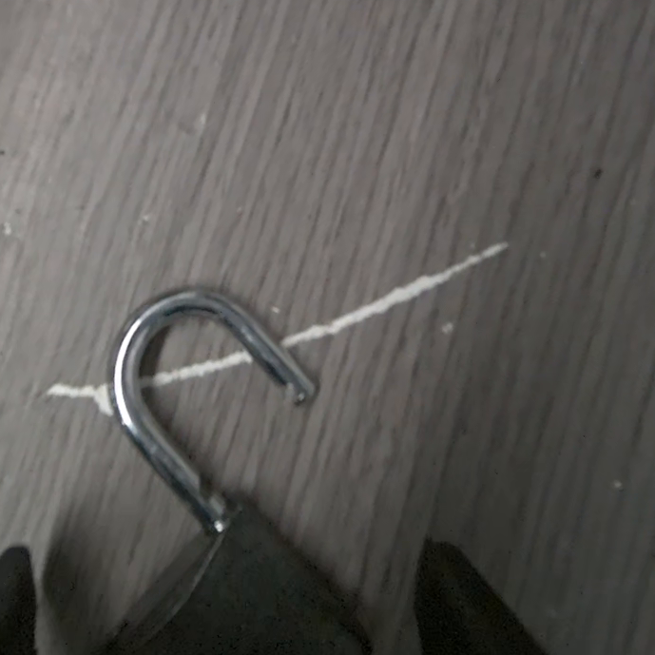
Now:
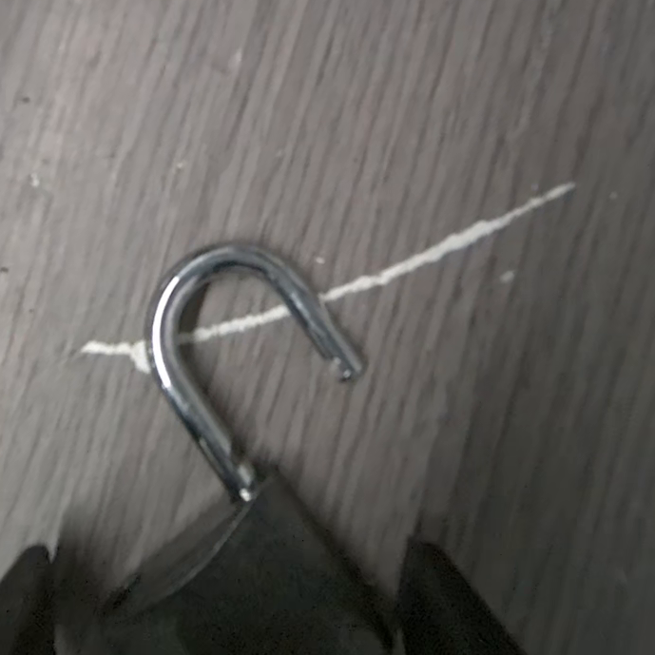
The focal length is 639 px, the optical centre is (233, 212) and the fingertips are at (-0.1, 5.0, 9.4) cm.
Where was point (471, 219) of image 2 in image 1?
[414, 273]
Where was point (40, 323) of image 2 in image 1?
[8, 366]
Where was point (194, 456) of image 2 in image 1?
[157, 493]
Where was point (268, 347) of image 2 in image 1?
[226, 391]
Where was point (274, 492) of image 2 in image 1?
[246, 520]
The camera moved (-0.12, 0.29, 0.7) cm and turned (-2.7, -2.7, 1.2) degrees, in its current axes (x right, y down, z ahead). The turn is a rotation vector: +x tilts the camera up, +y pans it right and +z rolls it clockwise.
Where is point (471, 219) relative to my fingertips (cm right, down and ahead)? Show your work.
Same point in image 1: (414, 273)
Lens distortion: small
With the camera's turn undone = (414, 273) rotated by (2.7, 2.7, -1.2) degrees = (447, 239)
Shift in x = 447 - 471 = -24 px
Pixels from centre = 447 - 233 = 214 px
Depth = (focal length · move right - pixels from centre · move ahead) / shift = (639 · (-0.12) - 214 · 0.7) / (-24) = (-76.68 - 149.8) / (-24) = -226.48 / (-24) = 9.4 cm
Right of the camera = (x - centre x) · depth / focal length = (471 - 233) · 9.4 / 639 = 3.5 cm
Down from the camera = (y - centre y) · depth / focal length = (219 - 212) · 9.4 / 639 = 0.1 cm
From the fingertips = (right, down, depth) - fingertips = (3.5, 0.1, 9.4) - (-0.1, 5.0, 9.4) = (3.6, -4.9, 0.0) cm
Would the fingertips close on that exact spot? no
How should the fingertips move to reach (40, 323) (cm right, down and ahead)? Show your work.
Same point in image 1: (8, 366)
Lens distortion: small, but non-square pixels can throw off triangulation
Estimated depth ≈ 10.1 cm
Right of the camera ≈ -3.0 cm
Down from the camera ≈ 1.6 cm
From the fingertips = (right, down, depth) - fingertips = (-3.0, 1.6, 10.1) - (-0.1, 5.0, 9.4) = (-2.9, -3.4, 0.7) cm
Would the fingertips close on that exact spot? no
